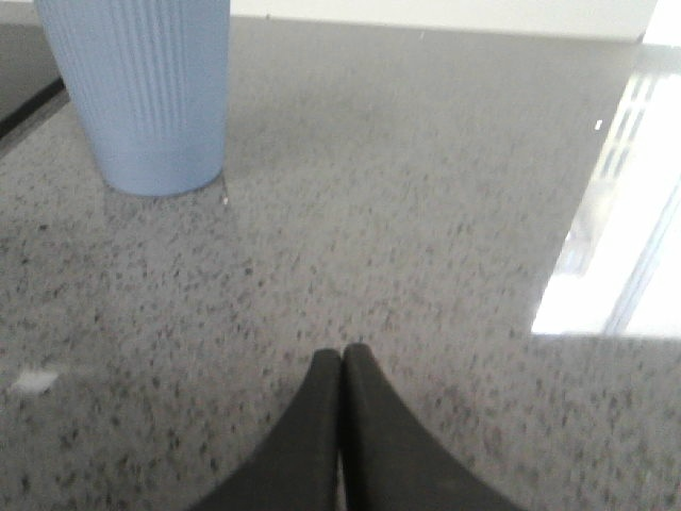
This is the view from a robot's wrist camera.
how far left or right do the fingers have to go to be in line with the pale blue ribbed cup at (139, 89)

Left: 7.9 centimeters

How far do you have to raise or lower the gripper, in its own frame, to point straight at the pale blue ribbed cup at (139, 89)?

Up: 5.5 centimeters

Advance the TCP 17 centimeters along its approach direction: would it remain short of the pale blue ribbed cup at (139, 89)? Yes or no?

No

